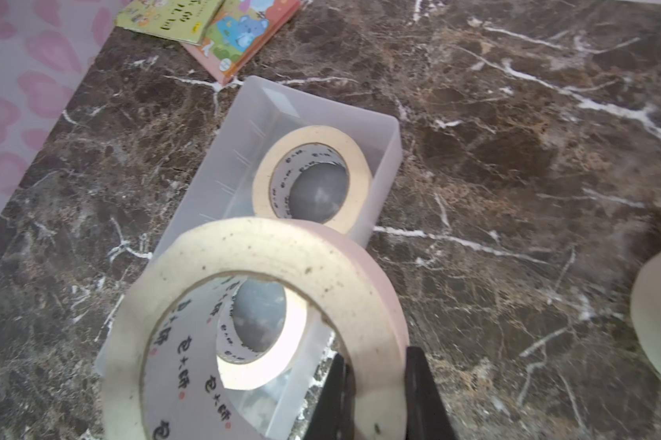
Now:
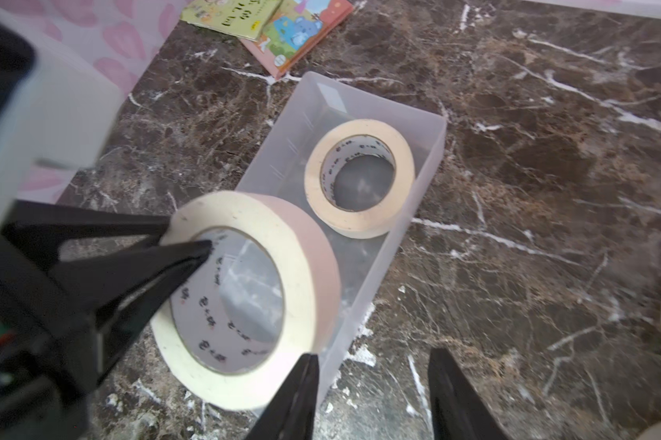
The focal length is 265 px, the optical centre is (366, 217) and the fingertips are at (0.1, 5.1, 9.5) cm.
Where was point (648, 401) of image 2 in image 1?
[623, 401]
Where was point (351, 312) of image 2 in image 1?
[313, 334]
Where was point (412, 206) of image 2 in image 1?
[372, 214]
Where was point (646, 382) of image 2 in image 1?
[620, 381]
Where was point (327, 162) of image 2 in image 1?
[276, 175]
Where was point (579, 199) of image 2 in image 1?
[543, 193]
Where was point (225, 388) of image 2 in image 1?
out of view
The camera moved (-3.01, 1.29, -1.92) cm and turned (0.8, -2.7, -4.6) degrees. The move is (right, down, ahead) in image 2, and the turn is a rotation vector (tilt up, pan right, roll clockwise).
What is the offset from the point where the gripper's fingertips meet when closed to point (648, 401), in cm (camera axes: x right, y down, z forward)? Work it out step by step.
Same point in image 1: (623, 401)
Lens distortion: small
Corrected for the turn = (623, 401) rotated by (-0.8, 2.7, 4.6) degrees = (634, 437)
Shift in y = 437 − 401 = 36 px
Pixels from centre = 437 − 217 = 220 px
Depth = (focal length × move down − pixels from centre × move ahead) ÷ shift = (265 × 1.29 − 220 × (-1.92)) ÷ 36 = (341.85 − (-422.4)) ÷ 36 = 764.25 ÷ 36 = 21.2 cm
Right of the camera ≈ 22.7 cm
Down from the camera ≈ 13.8 cm
Offset = (right, down, depth) − fingertips = (22.7, 13.8, 21.2) − (0.1, 5.1, 9.5) = (22.6, 8.7, 11.7) cm
Between the fingers? no
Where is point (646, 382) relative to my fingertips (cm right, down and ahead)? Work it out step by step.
Same point in image 1: (620, 381)
Lens distortion: small
Corrected for the turn = (620, 381) rotated by (-0.8, 2.7, 4.6) degrees = (632, 416)
Shift in y = 416 − 382 = 34 px
Pixels from centre = 416 − 217 = 199 px
Depth = (focal length × move down − pixels from centre × move ahead) ÷ shift = (265 × 1.29 − 199 × (-1.92)) ÷ 34 = (341.85 − (-382.08)) ÷ 34 = 723.93 ÷ 34 = 21.3 cm
Right of the camera ≈ 22.6 cm
Down from the camera ≈ 12.4 cm
Offset = (right, down, depth) − fingertips = (22.6, 12.4, 21.3) − (0.1, 5.1, 9.5) = (22.5, 7.3, 11.8) cm
Between the fingers? no
